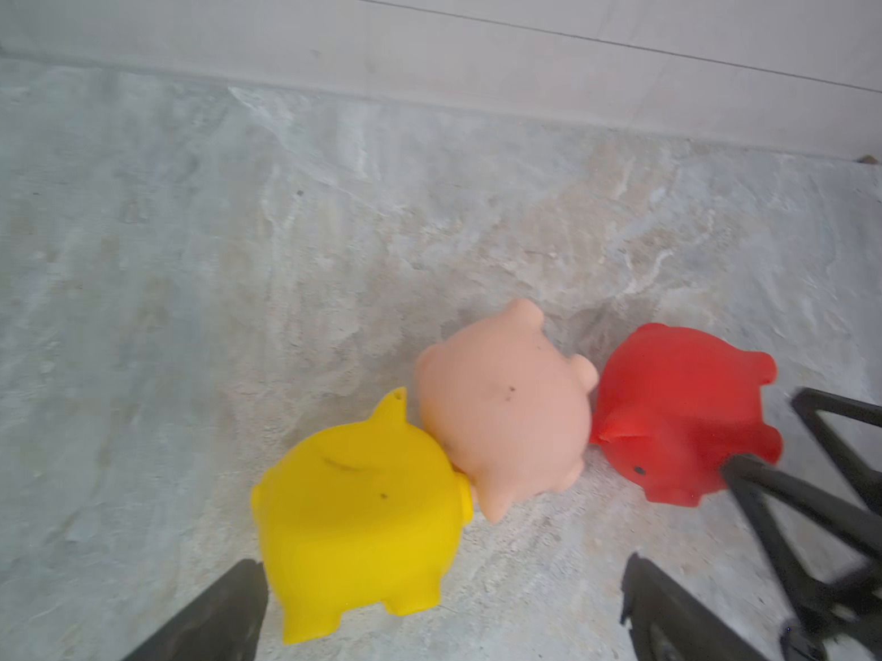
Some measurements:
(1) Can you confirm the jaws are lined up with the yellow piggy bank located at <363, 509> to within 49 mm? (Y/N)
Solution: N
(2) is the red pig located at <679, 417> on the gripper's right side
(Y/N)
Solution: Y
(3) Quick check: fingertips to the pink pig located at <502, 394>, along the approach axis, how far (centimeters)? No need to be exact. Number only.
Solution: 12
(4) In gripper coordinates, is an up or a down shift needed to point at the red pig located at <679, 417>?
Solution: down
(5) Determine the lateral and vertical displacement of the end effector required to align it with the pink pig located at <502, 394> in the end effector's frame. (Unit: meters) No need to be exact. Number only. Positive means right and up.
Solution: 0.03, -0.03
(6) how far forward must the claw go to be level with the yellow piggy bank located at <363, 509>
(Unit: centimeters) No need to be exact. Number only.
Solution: 7
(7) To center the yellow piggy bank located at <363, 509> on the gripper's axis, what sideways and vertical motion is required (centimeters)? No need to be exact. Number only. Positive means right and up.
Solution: -4, -5
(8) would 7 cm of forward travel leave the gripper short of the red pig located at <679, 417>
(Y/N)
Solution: Y
